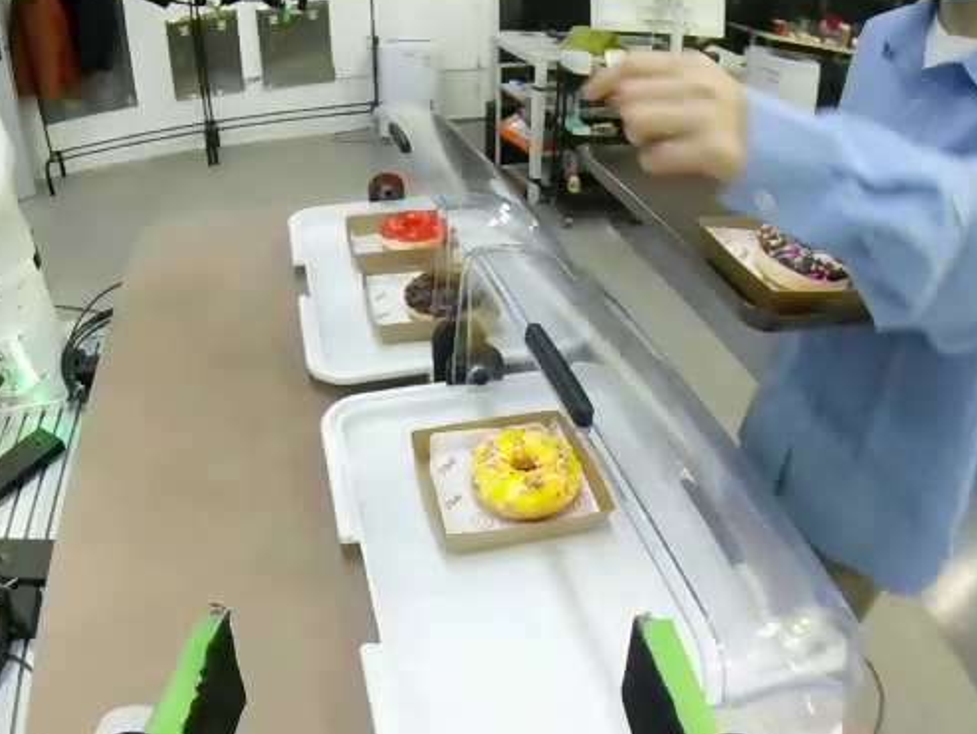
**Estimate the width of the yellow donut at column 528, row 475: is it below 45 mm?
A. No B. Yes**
A

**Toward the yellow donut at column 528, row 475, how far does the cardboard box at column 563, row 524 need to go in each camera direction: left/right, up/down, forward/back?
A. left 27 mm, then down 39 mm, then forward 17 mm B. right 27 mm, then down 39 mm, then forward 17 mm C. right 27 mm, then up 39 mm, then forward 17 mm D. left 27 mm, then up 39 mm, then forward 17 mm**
D

